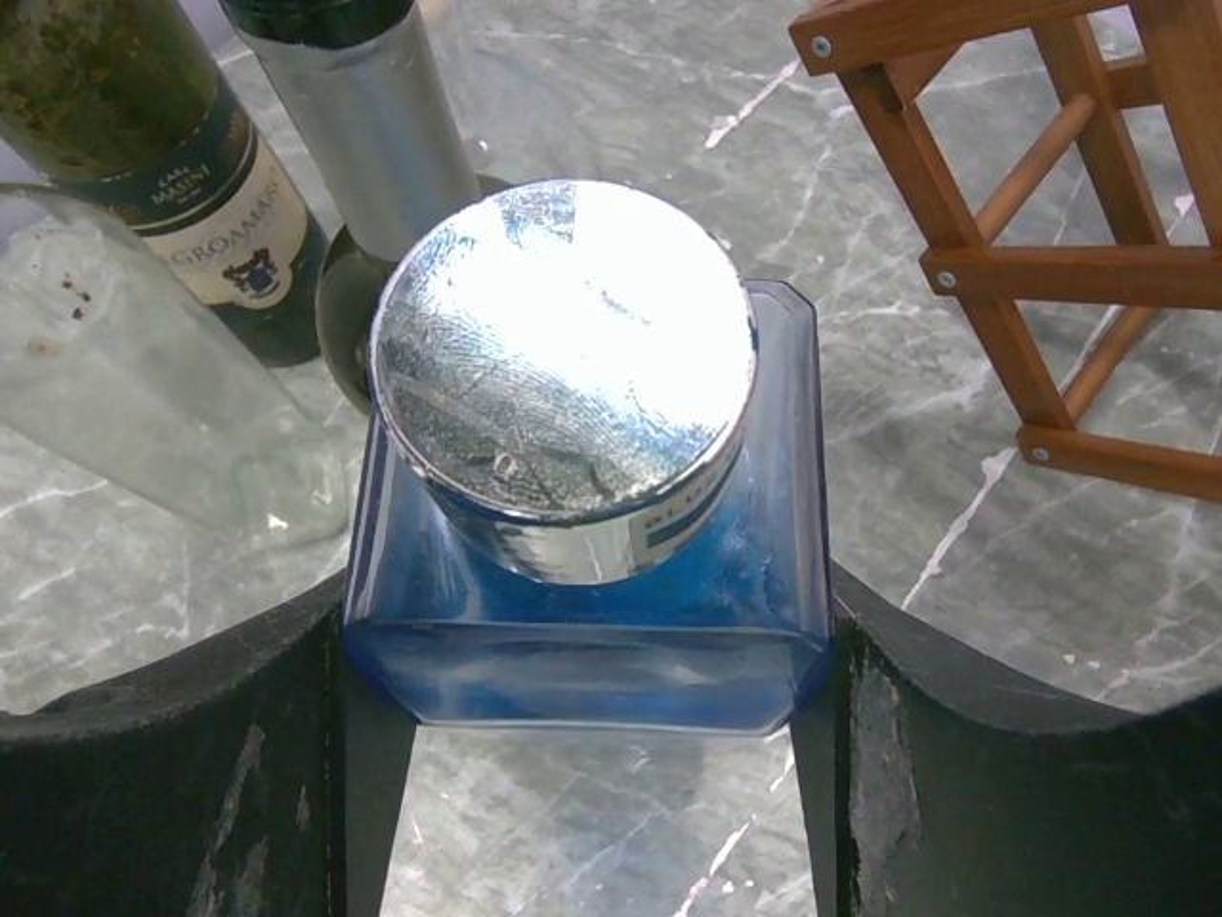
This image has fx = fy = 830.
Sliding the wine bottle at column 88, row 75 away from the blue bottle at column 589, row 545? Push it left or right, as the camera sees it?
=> left
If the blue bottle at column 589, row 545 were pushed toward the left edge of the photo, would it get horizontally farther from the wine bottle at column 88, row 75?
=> no
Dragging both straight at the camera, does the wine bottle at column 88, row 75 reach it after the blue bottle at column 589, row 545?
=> yes
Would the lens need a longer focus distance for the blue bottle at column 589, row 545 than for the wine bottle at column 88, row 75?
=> no
